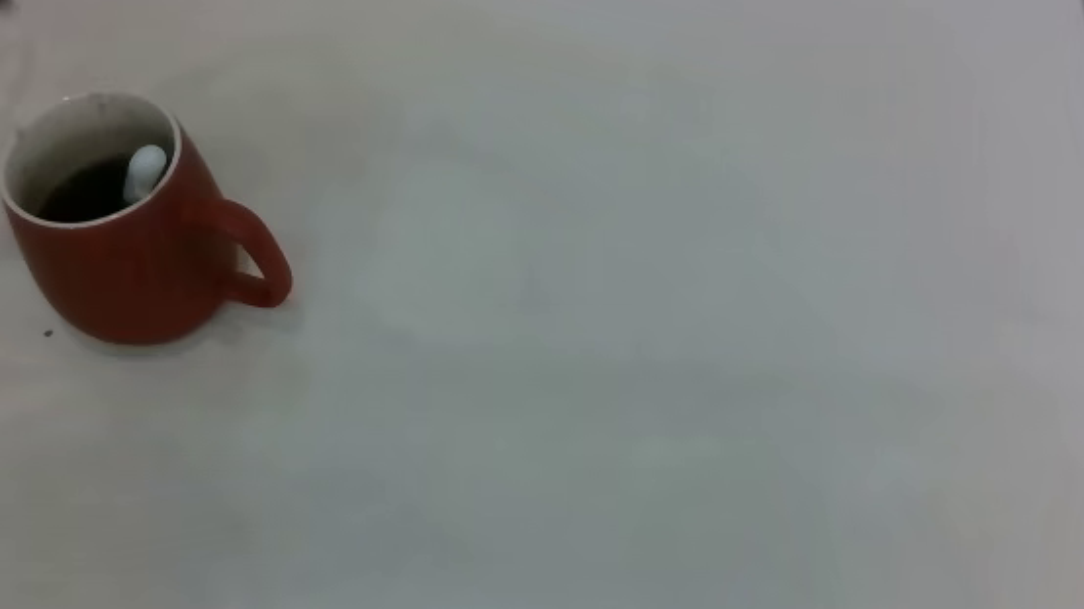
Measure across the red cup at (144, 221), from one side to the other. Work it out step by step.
Real size ≈ 9.8 cm
Edge pixels: (49, 298), (208, 171)
Apparent size = √((208 − 49)² + (298 − 171)²) = 203 px
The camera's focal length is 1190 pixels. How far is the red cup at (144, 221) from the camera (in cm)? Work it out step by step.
Distance = focal length × real size ÷ apparent size = 1190 × 9.8 ÷ 203 = 57.4 cm
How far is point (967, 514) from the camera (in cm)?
51.4
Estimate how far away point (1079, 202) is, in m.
0.59
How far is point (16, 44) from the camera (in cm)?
69.4
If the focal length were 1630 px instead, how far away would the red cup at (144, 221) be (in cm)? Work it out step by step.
Distance = focal length × real size ÷ apparent size = 1630 × 9.8 ÷ 203 = 78.7 cm
